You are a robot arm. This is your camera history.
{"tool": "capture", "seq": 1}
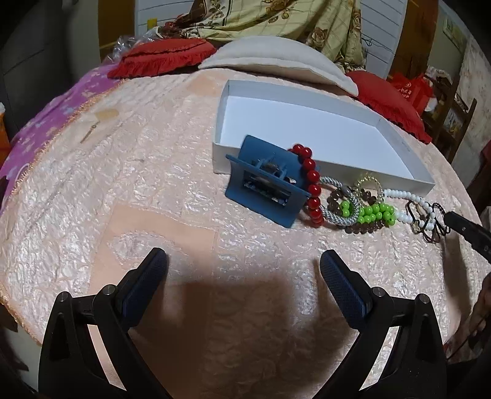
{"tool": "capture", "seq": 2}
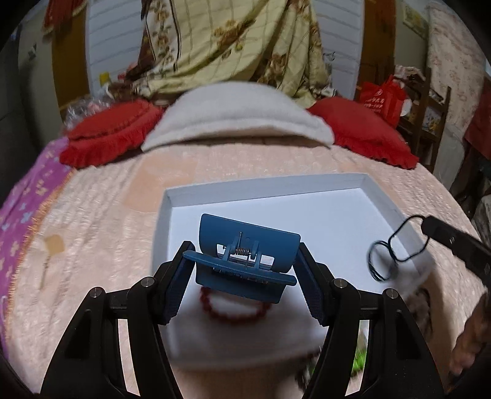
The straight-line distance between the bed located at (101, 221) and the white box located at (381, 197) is 17.4 inches.
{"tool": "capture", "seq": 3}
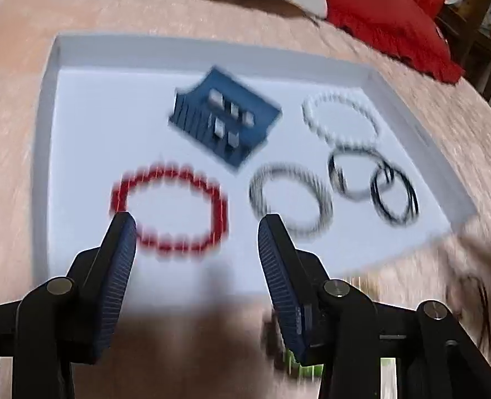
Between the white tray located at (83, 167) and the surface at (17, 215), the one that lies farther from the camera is the white tray located at (83, 167).
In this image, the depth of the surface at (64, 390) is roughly 2.0 inches.
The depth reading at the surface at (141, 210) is 7.5 inches.
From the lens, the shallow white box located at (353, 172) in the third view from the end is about 6.4 inches away.
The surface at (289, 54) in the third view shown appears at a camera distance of 12.1 inches.
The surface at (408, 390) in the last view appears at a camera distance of 2.6 inches.
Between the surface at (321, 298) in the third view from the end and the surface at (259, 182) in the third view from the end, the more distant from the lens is the surface at (259, 182) in the third view from the end.
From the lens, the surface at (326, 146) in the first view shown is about 9.0 inches away.
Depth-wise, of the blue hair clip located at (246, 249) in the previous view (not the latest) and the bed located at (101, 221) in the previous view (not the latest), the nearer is the blue hair clip.
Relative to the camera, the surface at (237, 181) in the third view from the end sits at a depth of 6.0 inches.
